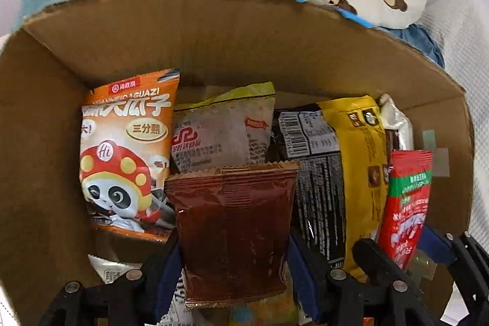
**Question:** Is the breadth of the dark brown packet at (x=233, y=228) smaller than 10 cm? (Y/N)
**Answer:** Y.

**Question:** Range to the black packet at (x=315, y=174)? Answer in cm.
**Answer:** About 15.7 cm.

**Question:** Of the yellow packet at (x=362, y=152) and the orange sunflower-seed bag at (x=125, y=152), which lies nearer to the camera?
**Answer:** The orange sunflower-seed bag.

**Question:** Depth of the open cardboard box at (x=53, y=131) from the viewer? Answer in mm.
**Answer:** About 100 mm.

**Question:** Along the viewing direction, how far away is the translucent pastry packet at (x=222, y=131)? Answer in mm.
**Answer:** About 134 mm.

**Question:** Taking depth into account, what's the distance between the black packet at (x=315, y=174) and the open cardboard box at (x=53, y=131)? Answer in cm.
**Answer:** About 18.2 cm.

